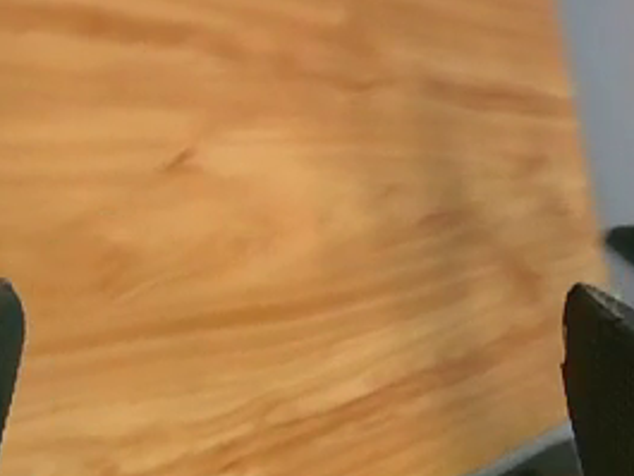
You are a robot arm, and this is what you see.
Q1. Checking: how far is point (5, 151) from my camera right now?
A) 126.4cm
B) 67.9cm
C) 36.5cm
A1. C

Q2. I need the actual distance from point (223, 261) to point (5, 151), not the on-screen one.
A) 19.0cm
B) 12.7cm
C) 28.4cm
A2. B

Q3. How far is point (584, 60) from me, looking through this camera?
A) 192.6cm
B) 416.0cm
C) 89.2cm
A3. C

Q4. Depth reading at point (209, 309)?
A) 21.7cm
B) 10.6cm
C) 44.3cm
A4. C

